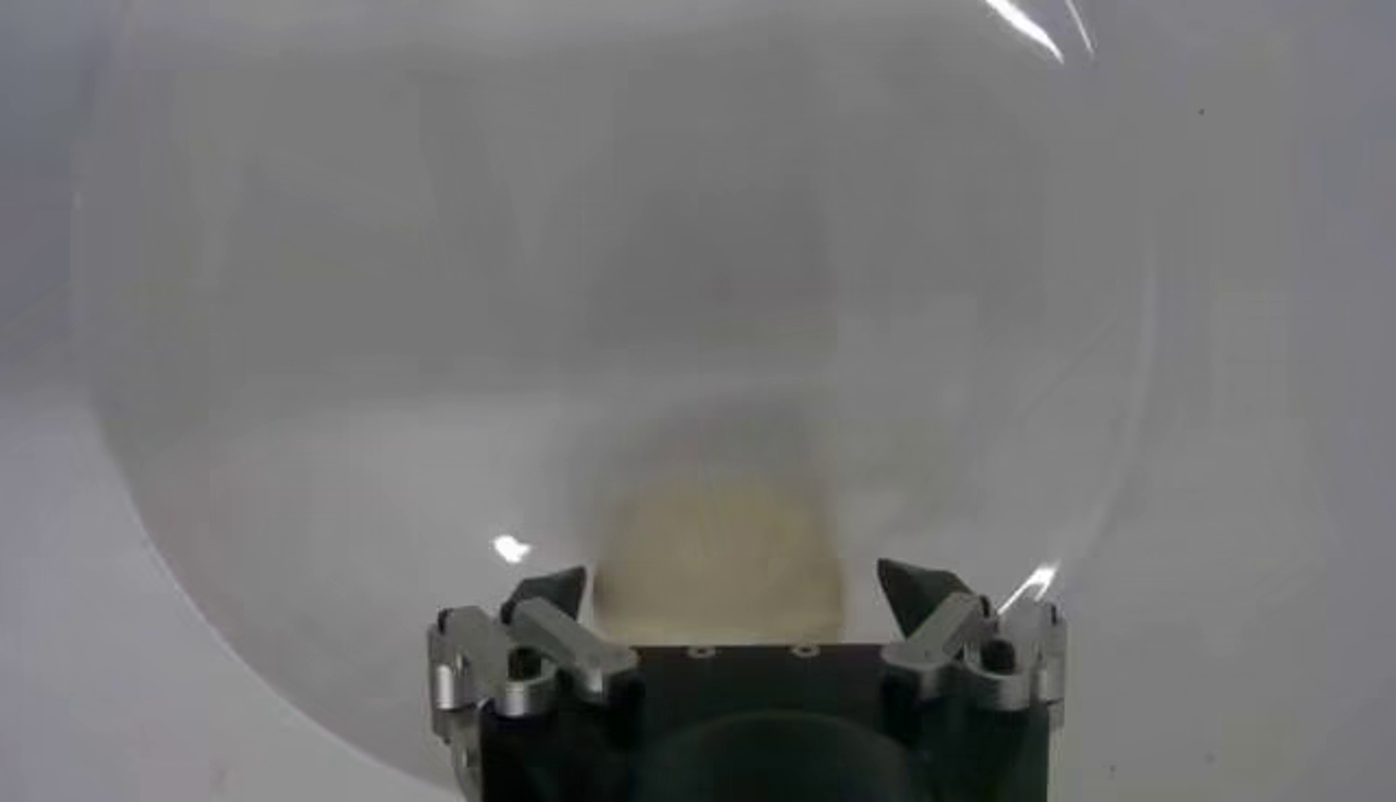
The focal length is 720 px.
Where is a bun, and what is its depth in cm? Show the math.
Position in the image: (718, 559)
Edges: (597, 563), (839, 558)
Size in pixels = sqrt((839 - 597)^2 + (563 - 558)^2) = 242 px
Real size: about 8.1 cm
Depth = focal length * real size / size in pixels = 720 * 8.1 / 242 = 24.1 cm
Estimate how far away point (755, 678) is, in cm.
15.6
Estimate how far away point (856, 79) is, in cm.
22.4
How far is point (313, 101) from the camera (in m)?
0.200
